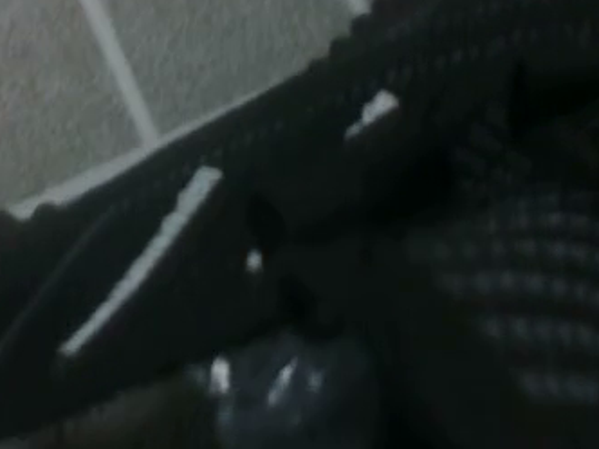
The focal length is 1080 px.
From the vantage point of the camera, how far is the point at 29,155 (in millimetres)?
161

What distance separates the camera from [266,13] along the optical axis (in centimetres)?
16.9

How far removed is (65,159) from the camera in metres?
0.16

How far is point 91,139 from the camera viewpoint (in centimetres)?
16.3

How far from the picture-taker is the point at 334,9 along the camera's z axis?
17.2 cm

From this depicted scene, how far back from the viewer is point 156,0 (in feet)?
0.53

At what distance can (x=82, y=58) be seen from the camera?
160mm

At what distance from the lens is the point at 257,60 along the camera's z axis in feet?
0.56

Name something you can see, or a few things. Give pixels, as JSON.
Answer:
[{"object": "shoe", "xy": [114, 273]}]
